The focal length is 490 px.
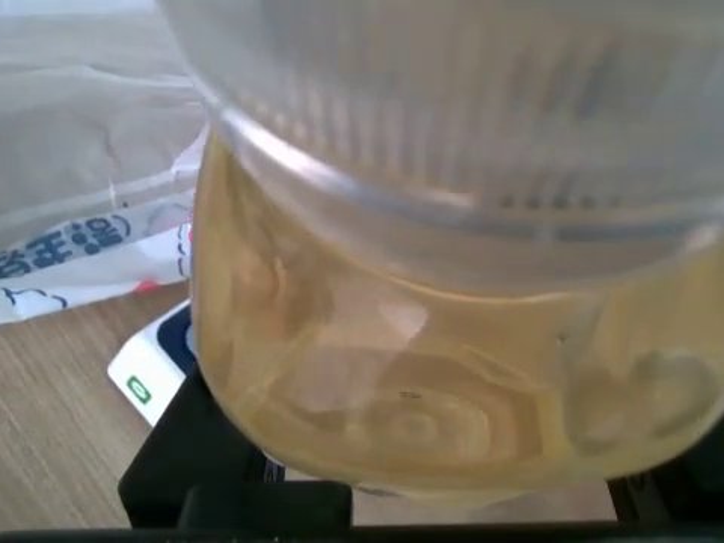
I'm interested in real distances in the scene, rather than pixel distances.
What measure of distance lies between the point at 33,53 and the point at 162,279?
0.576ft

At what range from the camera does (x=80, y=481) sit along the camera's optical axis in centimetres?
29.4

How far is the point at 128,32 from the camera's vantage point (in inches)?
13.15

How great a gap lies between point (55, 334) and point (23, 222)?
0.083 metres

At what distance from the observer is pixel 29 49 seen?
0.333 m

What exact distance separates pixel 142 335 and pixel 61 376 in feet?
0.224

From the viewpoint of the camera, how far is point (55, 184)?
0.363 meters

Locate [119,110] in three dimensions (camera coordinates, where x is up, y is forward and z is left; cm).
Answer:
(12.4, 38.7, 18.6)

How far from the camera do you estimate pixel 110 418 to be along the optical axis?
1.035 ft

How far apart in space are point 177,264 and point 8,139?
5.72 inches

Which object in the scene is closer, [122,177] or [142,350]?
[142,350]

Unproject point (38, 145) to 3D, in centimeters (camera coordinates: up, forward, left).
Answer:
(9.0, 36.0, 22.9)

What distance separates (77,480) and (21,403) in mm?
56

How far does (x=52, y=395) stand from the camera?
307 mm

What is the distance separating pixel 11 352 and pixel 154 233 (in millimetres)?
121

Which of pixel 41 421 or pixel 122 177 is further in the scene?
pixel 122 177

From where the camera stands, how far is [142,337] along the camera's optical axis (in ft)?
0.961

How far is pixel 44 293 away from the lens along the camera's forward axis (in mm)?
283

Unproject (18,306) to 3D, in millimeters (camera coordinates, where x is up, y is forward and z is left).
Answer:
(-19, 274, 185)

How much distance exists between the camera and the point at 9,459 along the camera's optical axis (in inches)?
11.14
